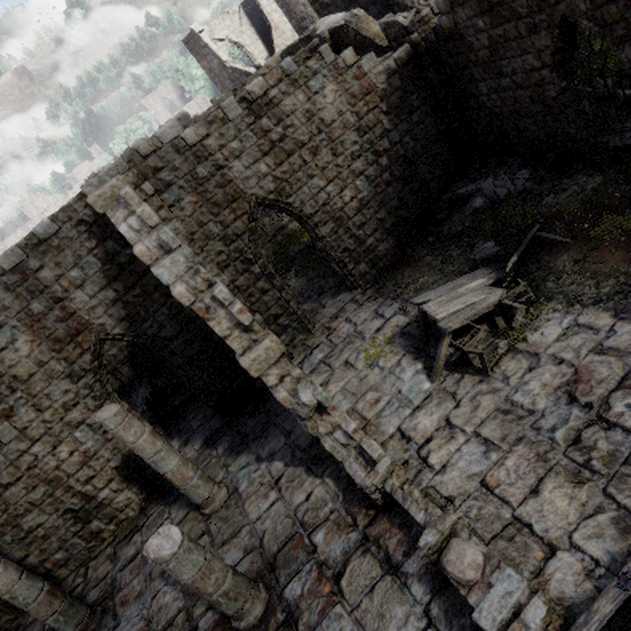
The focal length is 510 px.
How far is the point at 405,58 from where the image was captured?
568 inches

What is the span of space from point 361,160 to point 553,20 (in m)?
6.28

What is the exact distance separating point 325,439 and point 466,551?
11.8ft

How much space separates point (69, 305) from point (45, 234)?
175 centimetres

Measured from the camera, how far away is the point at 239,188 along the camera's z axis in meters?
13.8

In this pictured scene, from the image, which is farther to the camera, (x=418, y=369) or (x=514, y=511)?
(x=418, y=369)

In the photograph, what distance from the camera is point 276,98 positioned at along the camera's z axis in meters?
13.7

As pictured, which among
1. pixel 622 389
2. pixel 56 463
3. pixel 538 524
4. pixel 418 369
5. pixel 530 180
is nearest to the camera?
pixel 538 524

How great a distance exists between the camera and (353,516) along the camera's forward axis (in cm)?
943

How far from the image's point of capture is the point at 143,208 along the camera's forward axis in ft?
30.3

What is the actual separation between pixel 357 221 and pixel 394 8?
1247 centimetres

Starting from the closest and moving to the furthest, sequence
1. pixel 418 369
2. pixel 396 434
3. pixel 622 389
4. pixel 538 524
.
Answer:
pixel 538 524 → pixel 622 389 → pixel 396 434 → pixel 418 369

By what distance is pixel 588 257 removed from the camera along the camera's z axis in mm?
10116

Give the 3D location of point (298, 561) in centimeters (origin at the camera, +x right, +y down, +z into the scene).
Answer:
(-23, 433, 952)

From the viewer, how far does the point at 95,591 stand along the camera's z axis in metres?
13.2

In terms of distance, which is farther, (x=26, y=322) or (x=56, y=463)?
(x=56, y=463)

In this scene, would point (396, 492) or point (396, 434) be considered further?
point (396, 434)

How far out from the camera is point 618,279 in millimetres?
9158

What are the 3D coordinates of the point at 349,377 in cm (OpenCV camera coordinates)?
(92, 149, 1277)

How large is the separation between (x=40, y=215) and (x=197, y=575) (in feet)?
185

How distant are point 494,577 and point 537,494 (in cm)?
164

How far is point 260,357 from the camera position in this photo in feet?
30.7

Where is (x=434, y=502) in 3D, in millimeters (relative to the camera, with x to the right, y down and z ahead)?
(1997, 3042, 8443)
